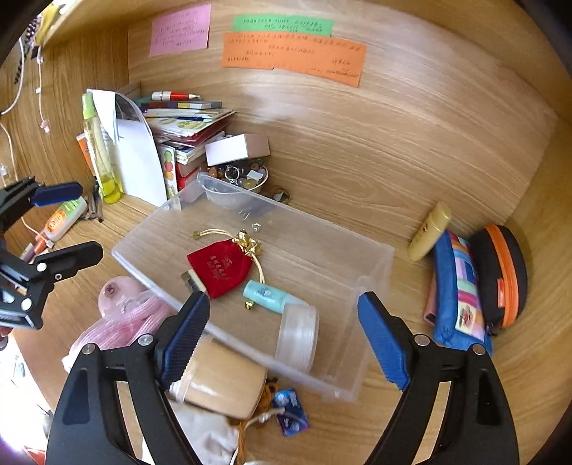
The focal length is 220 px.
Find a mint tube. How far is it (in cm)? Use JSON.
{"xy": [266, 295], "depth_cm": 23.0}
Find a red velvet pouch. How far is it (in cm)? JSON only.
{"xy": [222, 267], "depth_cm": 26.1}
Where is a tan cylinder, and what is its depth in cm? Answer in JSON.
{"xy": [222, 383], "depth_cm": 13.3}
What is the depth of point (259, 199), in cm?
25.8
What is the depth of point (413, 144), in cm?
24.7
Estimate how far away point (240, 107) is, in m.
0.30
